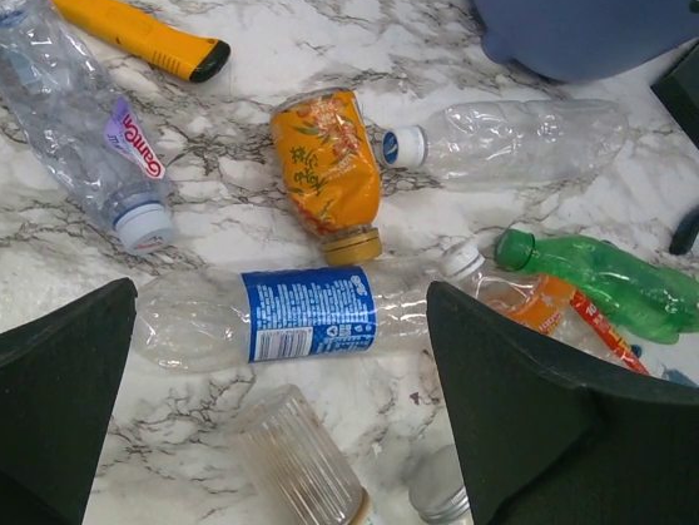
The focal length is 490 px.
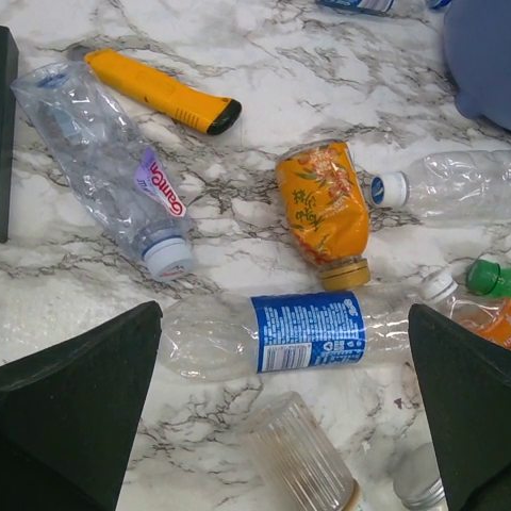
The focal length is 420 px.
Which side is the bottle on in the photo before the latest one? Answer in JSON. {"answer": "left"}
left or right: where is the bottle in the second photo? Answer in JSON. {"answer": "left"}
